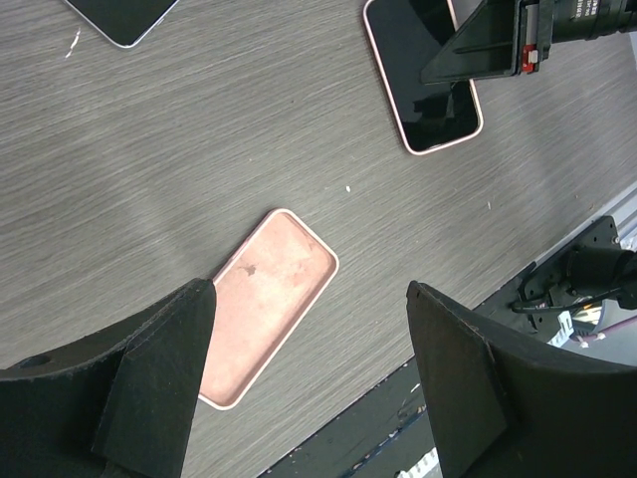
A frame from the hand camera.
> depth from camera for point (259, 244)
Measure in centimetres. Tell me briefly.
Seen from the camera, point (259, 244) lies at a depth of 33.1 cm.
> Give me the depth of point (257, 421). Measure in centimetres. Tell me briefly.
The z-distance from the camera to point (257, 421) is 34.2 cm.
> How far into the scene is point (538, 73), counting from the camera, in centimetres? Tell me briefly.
Looking through the camera, point (538, 73) is about 47.6 cm away.
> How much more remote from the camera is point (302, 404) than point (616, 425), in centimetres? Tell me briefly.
The camera's distance to point (302, 404) is greater than its distance to point (616, 425) by 30.9 cm.
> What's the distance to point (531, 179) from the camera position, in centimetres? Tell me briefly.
Along the camera's viewing axis, point (531, 179) is 47.9 cm out.
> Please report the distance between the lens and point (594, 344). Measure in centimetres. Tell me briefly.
In this image, the depth of point (594, 344) is roughly 54.4 cm.
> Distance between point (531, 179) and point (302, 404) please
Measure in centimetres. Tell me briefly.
The segment joining point (531, 179) and point (302, 404) has a length of 37.8 cm.
